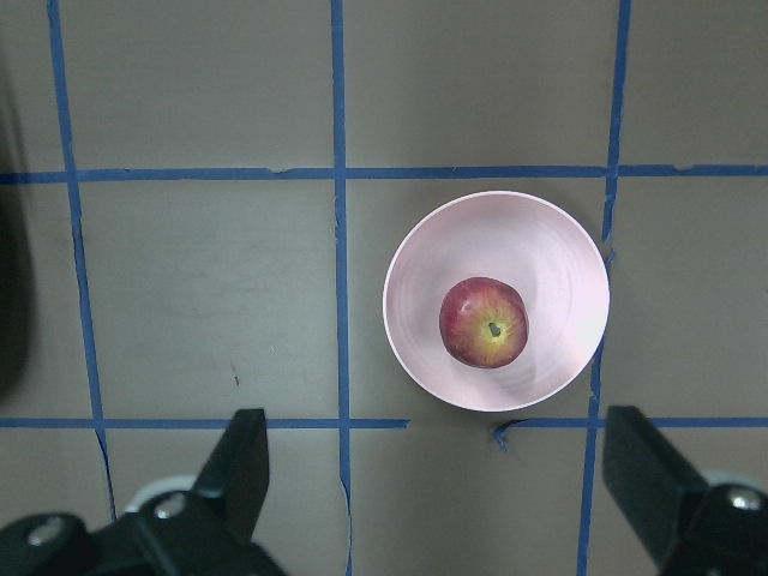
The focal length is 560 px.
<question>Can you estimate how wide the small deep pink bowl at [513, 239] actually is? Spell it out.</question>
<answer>Nineteen centimetres</answer>
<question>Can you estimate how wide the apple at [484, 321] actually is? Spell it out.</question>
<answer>Seven centimetres</answer>
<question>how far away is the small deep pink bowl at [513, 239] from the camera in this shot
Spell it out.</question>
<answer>Forty-nine centimetres</answer>
